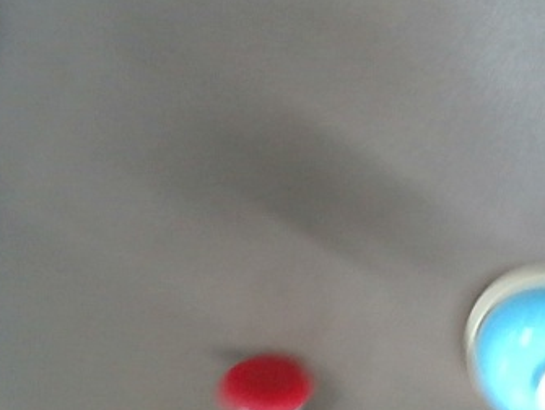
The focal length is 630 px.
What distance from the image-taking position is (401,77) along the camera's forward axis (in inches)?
9.28

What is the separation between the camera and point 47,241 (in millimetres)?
288

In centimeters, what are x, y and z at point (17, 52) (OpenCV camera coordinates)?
(-10.3, -6.2, 26.7)

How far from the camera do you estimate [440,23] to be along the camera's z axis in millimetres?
227

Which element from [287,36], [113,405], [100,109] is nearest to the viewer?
[287,36]

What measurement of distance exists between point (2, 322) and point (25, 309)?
14 mm

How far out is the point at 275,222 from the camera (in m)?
0.262

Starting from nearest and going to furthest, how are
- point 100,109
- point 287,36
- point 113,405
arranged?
point 287,36, point 100,109, point 113,405

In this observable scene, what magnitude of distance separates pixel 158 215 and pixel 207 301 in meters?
0.043

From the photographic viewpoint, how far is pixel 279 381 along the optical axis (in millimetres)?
267

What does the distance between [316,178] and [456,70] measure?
69mm

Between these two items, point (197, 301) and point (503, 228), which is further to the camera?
point (197, 301)

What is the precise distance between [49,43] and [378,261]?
0.159 meters

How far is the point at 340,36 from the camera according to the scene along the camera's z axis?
0.237 meters

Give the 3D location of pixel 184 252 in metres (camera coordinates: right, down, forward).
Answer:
(-0.037, 0.020, 0.275)

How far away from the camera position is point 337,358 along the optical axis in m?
0.273

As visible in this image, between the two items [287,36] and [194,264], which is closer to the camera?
[287,36]

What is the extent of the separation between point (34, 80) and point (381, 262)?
161mm

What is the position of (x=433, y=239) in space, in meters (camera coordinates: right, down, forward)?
(0.065, 0.014, 0.249)

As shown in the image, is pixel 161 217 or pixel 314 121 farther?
pixel 161 217

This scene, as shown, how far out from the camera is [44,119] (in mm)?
273

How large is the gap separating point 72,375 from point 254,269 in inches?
4.14

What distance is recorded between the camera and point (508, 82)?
22.7cm
